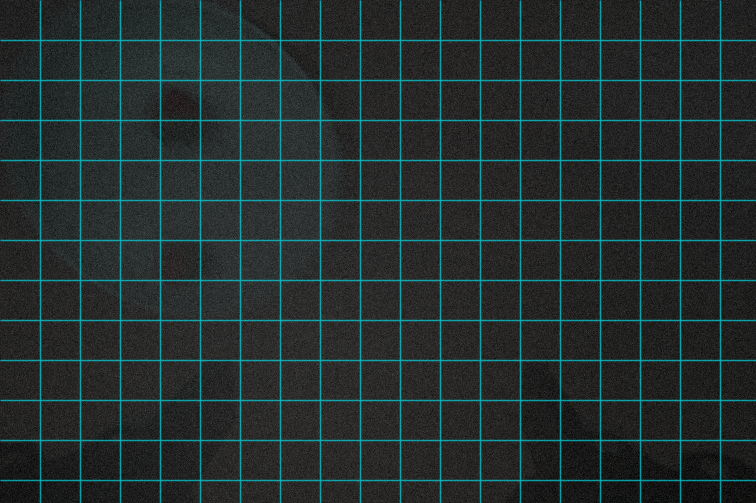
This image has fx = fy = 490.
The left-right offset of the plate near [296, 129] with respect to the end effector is 61 mm to the left.
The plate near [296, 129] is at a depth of 306 mm.
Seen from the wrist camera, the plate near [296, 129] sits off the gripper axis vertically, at 96 mm up.
